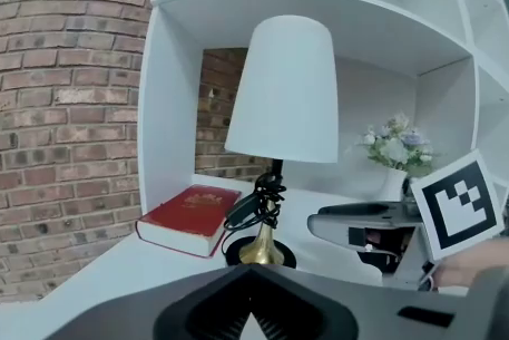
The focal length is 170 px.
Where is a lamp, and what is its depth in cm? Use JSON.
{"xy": [282, 89], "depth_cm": 16.0}
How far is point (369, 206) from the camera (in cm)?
18.2
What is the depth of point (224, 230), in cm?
37.0
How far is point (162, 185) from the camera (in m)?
0.39
